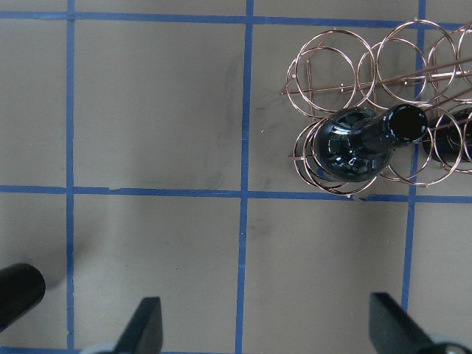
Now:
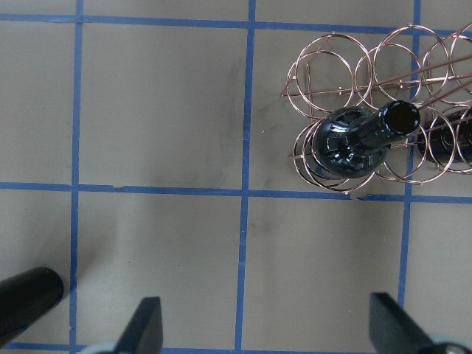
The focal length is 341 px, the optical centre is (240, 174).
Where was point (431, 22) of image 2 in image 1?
[437, 15]
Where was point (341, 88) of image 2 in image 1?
[342, 85]
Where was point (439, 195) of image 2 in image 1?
[444, 194]
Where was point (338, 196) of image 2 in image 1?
[340, 197]
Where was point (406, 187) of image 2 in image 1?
[411, 187]
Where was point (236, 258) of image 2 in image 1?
[235, 261]
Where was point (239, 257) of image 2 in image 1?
[238, 259]
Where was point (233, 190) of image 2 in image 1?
[232, 191]
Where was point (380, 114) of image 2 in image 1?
[385, 118]
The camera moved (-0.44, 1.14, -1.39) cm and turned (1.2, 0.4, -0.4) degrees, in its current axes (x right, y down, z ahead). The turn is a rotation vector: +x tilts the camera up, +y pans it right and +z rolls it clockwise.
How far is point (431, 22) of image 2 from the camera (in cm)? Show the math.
Match in image 1: (437, 15)
Lens distortion: small
With the camera's turn undone = (437, 15) rotated by (-1.2, -0.4, 0.4) degrees = (433, 26)
Parallax in y = 26 - 22 = 4 px, too small to triangulate
Depth ≈ 48.5 cm
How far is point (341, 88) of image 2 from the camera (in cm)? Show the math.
Match in image 1: (342, 85)
Lens distortion: small
With the camera's turn undone = (342, 85) rotated by (-1.2, -0.4, 0.4) degrees = (339, 93)
Parallax in y = 93 - 88 = 5 px, too small to triangulate
Depth ≈ 48.8 cm
